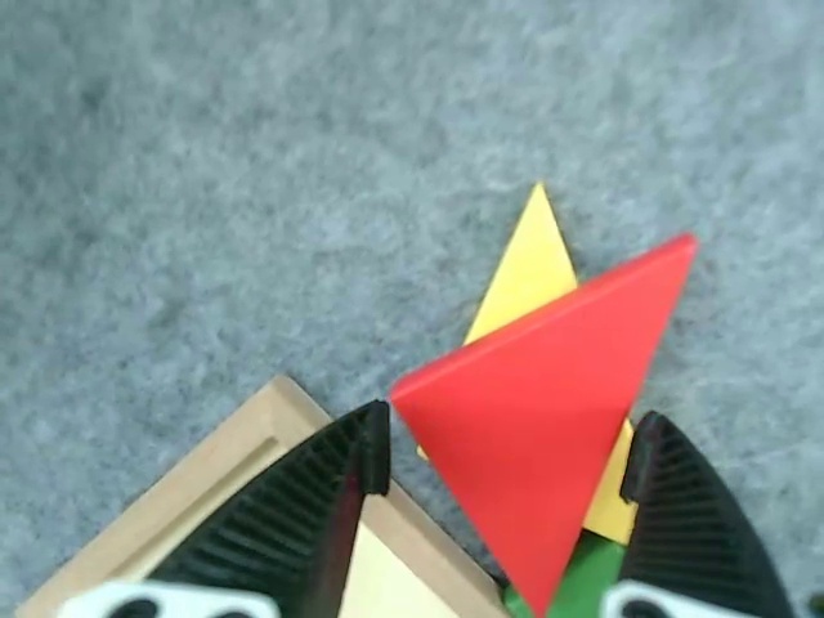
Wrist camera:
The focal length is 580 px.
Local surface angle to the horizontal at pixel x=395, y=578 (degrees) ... 1
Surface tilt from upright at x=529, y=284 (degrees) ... 87
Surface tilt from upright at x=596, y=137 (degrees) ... 90
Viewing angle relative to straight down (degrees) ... 21
